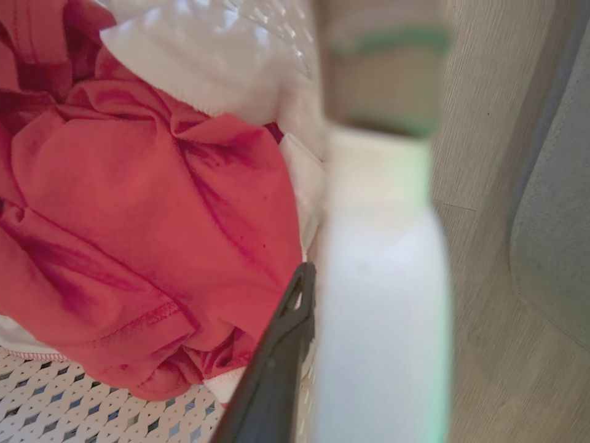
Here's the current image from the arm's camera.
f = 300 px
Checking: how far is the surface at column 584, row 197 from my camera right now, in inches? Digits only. 7.5
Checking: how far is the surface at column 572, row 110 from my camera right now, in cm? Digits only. 22.1
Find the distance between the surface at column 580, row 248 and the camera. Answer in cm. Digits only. 18.5
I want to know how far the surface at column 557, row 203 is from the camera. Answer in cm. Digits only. 21.4
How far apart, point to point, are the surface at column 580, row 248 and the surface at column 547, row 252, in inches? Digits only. 1.1
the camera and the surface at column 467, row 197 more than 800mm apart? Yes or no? No
